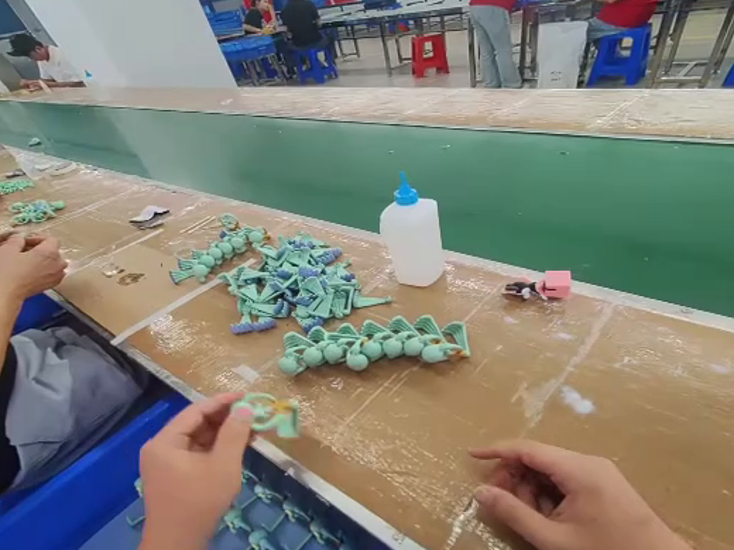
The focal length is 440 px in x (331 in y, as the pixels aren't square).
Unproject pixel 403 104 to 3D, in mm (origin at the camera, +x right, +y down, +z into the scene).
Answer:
(117, -716, 1417)

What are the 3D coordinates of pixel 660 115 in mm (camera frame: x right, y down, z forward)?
(671, -483, 1012)

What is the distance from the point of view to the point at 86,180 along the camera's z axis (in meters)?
1.379

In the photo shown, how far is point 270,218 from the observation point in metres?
0.892

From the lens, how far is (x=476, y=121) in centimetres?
114.9

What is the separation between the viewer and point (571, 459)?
0.304m

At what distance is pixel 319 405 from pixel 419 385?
113mm

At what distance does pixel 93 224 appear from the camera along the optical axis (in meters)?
1.038

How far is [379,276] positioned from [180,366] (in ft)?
1.039

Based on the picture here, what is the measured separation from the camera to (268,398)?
1.327 feet

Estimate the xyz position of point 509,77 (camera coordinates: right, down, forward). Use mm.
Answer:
(1032, -1889, 3219)

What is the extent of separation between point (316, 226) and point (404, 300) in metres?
0.327

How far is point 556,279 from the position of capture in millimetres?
529

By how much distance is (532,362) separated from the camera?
0.473 meters

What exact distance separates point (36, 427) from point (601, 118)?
1396 mm

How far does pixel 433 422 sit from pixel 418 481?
0.071 metres

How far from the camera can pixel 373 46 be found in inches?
215.62
